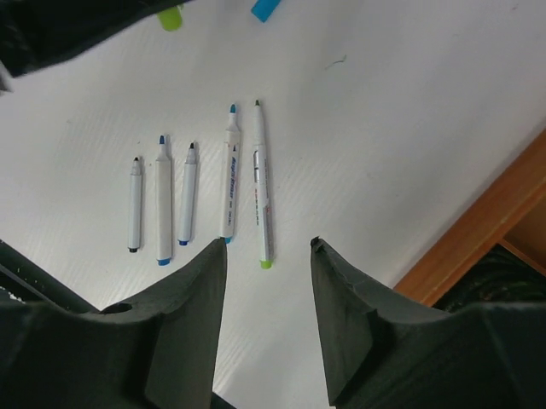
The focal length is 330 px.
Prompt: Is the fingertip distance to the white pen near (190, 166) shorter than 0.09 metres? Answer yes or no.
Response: no

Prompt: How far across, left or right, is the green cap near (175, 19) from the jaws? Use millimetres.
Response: 50 millimetres to the left

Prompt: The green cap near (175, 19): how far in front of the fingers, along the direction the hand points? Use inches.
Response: 4.3 inches

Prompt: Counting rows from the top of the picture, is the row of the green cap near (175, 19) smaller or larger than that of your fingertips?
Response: smaller

